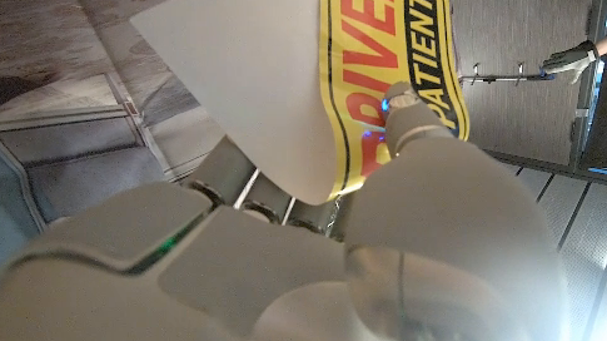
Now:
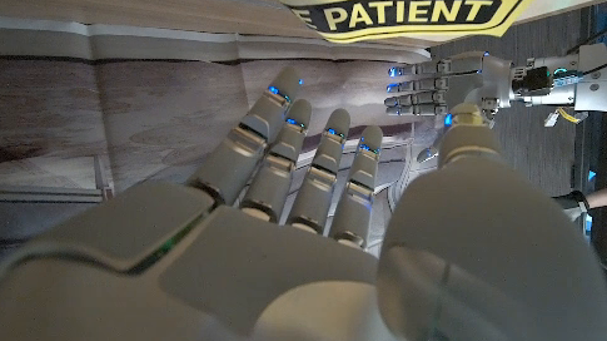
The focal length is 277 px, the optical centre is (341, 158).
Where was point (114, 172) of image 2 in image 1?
[128, 86]
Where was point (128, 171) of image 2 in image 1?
[140, 83]
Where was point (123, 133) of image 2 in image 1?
[121, 46]
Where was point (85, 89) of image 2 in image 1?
[69, 6]
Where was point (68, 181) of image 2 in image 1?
[91, 100]
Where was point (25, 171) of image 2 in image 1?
[51, 96]
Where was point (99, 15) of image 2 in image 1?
out of view
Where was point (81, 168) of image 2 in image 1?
[98, 87]
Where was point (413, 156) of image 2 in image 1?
hidden
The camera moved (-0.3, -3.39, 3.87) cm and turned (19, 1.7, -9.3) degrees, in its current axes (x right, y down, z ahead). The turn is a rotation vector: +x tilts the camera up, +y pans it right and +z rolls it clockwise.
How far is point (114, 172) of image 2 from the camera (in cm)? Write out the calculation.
In image 1: (128, 86)
Lens distortion: small, but non-square pixels can throw off triangulation
Estimated depth ≈ 46.2 cm
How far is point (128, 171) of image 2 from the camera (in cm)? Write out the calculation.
In image 1: (140, 83)
Lens distortion: small, but non-square pixels can throw off triangulation
Estimated depth ≈ 47.1 cm
